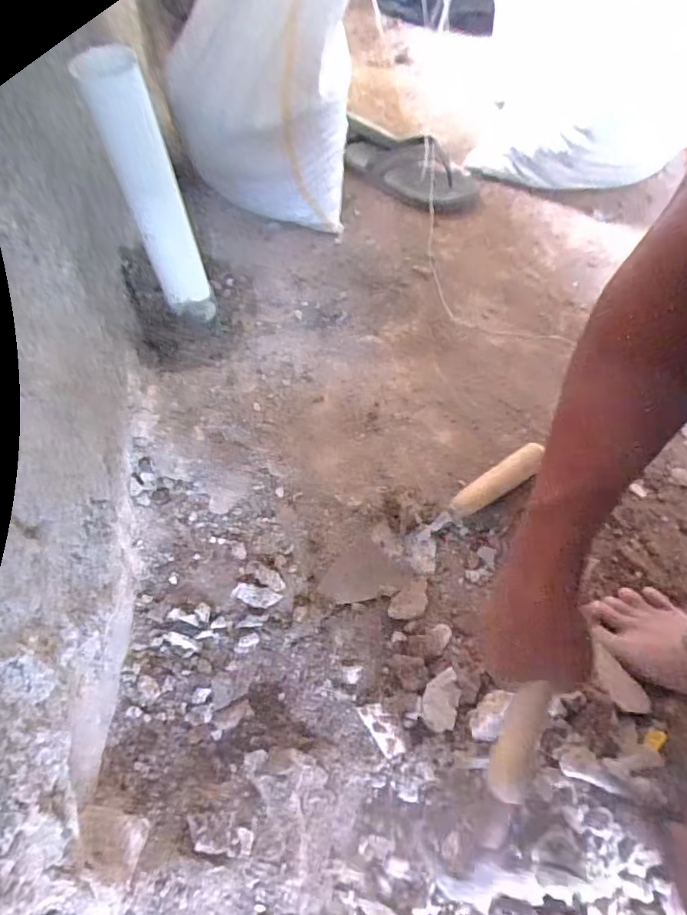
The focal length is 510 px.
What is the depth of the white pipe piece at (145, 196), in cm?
58.5
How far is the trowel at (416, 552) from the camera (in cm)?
60.5
